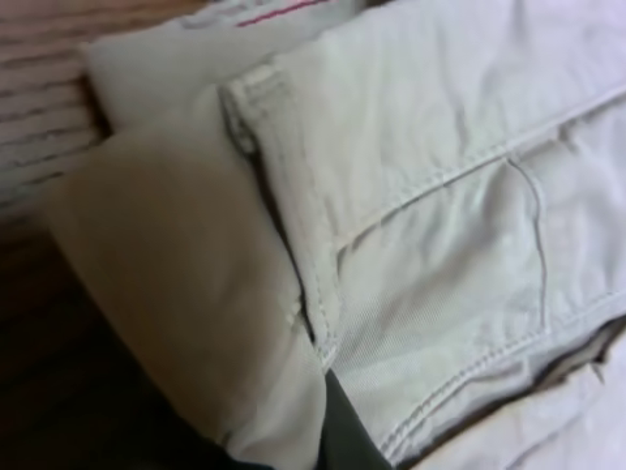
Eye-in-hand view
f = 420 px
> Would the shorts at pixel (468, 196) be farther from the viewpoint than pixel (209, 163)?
yes
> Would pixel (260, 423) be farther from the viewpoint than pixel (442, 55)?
no
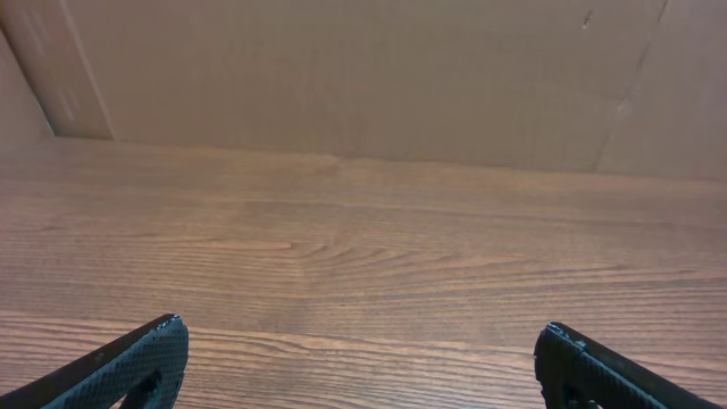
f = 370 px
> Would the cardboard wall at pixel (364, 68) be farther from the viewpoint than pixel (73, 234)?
yes
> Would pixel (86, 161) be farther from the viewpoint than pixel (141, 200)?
yes
